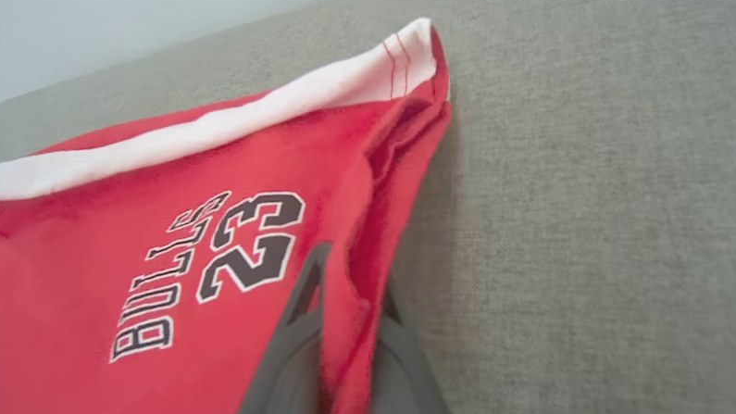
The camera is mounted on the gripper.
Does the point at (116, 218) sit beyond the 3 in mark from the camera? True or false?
True
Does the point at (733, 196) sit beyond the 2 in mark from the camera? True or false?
True
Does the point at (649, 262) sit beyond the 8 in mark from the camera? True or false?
False
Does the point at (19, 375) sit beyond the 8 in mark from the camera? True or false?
False
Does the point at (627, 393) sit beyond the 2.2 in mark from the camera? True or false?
True
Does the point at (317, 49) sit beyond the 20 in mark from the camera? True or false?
False
